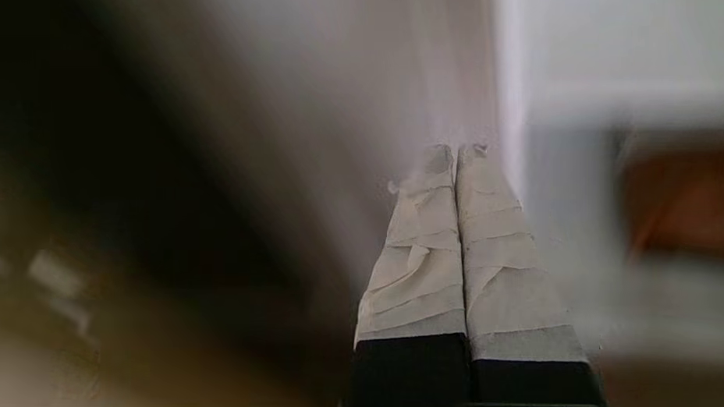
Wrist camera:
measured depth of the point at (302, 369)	1021 mm
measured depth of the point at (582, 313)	870 mm
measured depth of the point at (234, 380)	1036 mm
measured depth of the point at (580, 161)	1051 mm
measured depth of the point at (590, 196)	1000 mm
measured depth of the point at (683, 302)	837 mm
